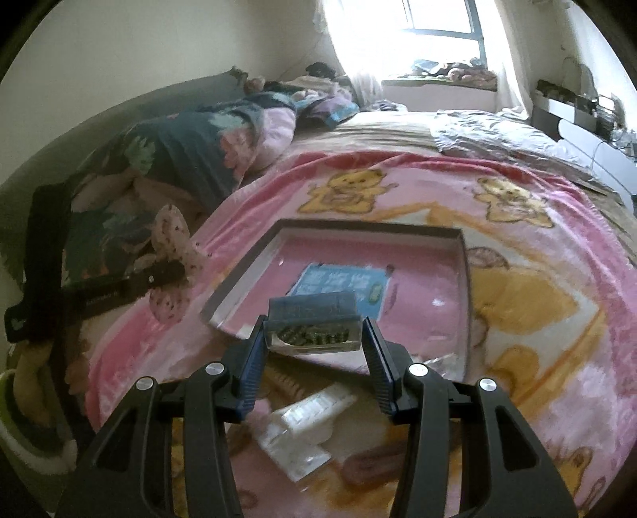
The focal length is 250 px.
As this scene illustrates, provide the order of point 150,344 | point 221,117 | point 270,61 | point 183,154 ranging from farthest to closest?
1. point 270,61
2. point 221,117
3. point 183,154
4. point 150,344

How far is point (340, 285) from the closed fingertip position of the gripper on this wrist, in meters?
0.19

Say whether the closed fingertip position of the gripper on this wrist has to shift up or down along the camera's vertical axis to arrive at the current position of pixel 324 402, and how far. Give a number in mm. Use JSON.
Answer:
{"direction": "down", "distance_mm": 82}

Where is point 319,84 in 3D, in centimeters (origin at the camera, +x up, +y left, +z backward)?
(166.8, -3.2, -185.6)

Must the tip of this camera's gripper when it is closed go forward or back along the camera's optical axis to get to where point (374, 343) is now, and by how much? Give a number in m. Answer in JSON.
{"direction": "back", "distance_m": 0.036}

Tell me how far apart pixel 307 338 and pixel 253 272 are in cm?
27.9

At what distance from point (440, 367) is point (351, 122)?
1336mm

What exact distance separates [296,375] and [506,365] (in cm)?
22.4

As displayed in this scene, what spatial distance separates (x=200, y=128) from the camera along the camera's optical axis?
19.08 inches

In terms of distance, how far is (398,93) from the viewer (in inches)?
81.67

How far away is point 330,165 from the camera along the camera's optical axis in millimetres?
642

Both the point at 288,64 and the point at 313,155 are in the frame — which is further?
the point at 288,64

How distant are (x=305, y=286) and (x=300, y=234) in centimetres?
12.1

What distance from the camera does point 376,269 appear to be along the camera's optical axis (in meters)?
0.33

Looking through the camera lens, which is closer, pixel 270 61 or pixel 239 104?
pixel 239 104

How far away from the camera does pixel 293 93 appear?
165.7cm

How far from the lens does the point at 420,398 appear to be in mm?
62

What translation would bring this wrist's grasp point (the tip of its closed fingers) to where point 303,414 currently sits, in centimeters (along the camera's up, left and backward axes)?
(-8.4, 1.1, -3.7)

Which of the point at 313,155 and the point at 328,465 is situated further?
the point at 313,155

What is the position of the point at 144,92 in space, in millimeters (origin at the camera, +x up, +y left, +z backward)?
(1160, 1172, -1045)

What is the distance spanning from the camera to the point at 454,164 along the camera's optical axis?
1.690ft

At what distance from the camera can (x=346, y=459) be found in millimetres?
148

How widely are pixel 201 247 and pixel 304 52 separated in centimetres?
274.7

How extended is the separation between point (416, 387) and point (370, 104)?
2641mm

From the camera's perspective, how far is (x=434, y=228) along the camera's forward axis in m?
0.32

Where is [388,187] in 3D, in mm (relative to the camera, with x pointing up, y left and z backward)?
(163, -160, -505)

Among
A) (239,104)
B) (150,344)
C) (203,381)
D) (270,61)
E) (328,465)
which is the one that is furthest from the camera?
(270,61)
